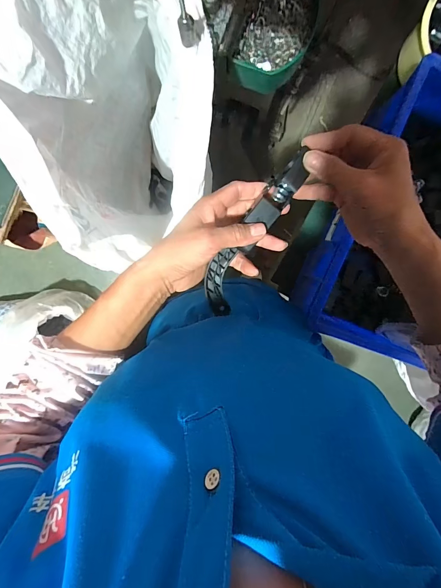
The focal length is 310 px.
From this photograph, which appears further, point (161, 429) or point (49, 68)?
point (49, 68)

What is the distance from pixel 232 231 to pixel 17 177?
29.4 centimetres

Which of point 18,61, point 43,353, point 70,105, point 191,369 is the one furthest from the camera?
point 70,105

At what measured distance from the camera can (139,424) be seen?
201 millimetres

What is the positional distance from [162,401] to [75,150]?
57.4 centimetres

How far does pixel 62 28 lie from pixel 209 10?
22.2cm

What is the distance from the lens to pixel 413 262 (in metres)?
0.274

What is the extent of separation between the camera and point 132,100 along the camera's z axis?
71.1cm

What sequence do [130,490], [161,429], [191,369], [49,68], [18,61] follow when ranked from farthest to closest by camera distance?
[49,68], [18,61], [191,369], [161,429], [130,490]

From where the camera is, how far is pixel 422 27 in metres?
0.365

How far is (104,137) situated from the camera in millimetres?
688

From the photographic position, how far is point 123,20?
1.561 ft

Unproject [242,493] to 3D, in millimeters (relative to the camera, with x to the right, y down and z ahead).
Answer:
(11, 97, 151)

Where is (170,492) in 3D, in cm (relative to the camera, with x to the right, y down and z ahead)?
(-2.6, 10.3, 16.1)

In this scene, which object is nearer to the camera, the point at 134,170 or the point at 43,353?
the point at 43,353

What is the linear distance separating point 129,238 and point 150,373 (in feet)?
0.799

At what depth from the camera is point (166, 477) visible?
169 millimetres

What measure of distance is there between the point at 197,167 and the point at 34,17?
0.255 metres

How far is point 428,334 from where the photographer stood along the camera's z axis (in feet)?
0.998

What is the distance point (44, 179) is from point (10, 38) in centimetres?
15.0

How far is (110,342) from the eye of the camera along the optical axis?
1.009 feet

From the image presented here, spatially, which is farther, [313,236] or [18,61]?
[313,236]

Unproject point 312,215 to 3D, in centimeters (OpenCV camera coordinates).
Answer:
(14.9, -12.7, 50.5)
